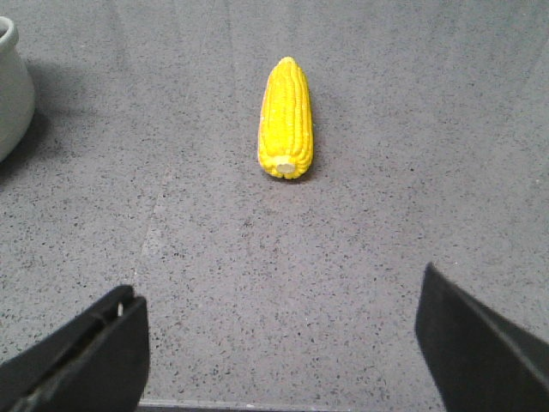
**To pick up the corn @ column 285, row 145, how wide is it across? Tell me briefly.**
Just about 47 mm.

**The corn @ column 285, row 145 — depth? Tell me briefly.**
372 mm.

